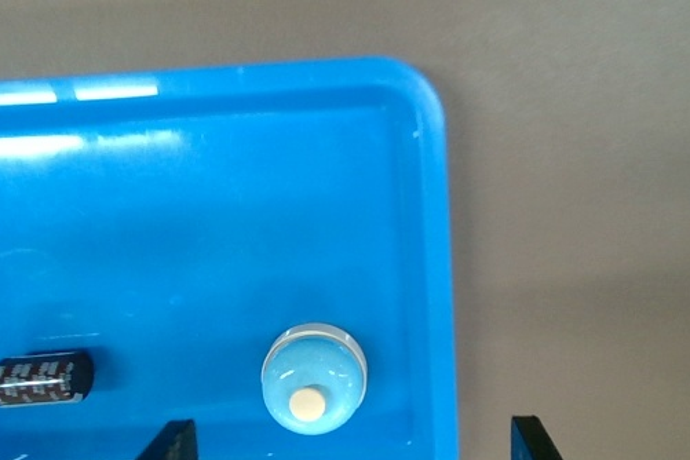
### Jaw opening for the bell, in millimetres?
62 millimeters

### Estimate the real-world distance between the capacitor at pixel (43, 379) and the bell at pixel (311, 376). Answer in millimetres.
158 millimeters

